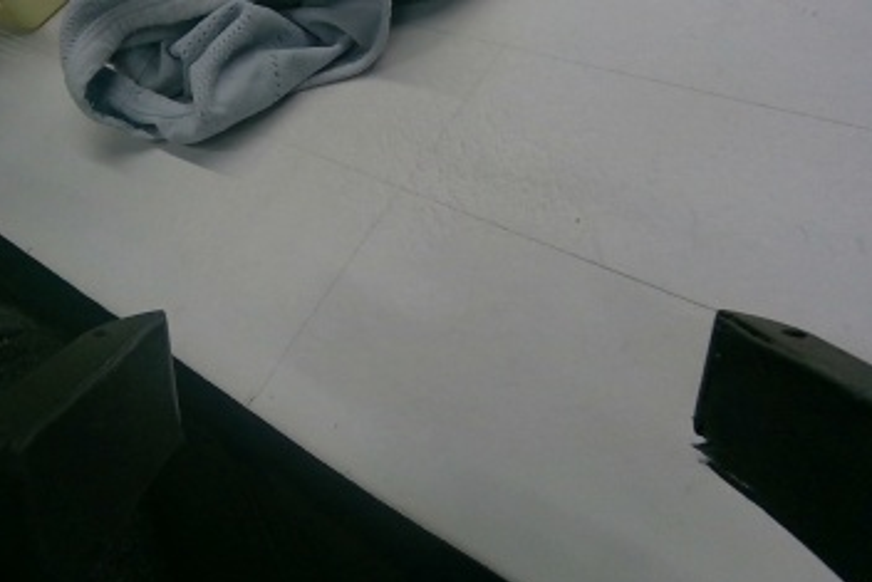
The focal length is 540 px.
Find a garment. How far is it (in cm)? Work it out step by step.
Pixel: (179, 65)
Opposite edges: (65, 71), (362, 71)
Apparent size = 362 - 65 = 297 px
Real size ≈ 13.8 cm
Distance = focal length * real size / apparent size = 540 * 13.8 / 297 = 25.1 cm
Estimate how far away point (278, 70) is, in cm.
25.5
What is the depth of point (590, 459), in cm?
16.5
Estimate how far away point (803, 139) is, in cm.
19.8
